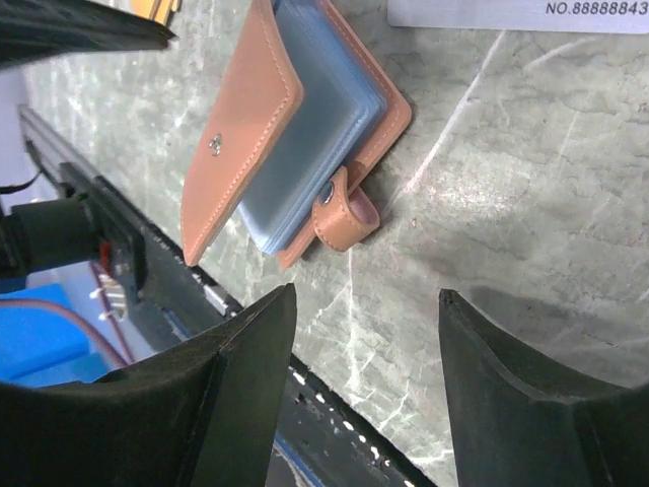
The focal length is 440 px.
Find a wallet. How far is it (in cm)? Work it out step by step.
Location: (289, 152)
Endpoints: (208, 117), (372, 166)
Apparent span = √((372 - 208)² + (166 - 117)²) = 171 px
True span ≈ 7.0 cm
Distance = focal length · true span / apparent span = 440 · 7.0 / 171 = 18.0 cm
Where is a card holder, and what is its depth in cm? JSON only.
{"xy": [259, 100], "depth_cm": 14.5}
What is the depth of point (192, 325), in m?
0.337
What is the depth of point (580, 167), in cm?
12.1
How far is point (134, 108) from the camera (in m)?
0.326
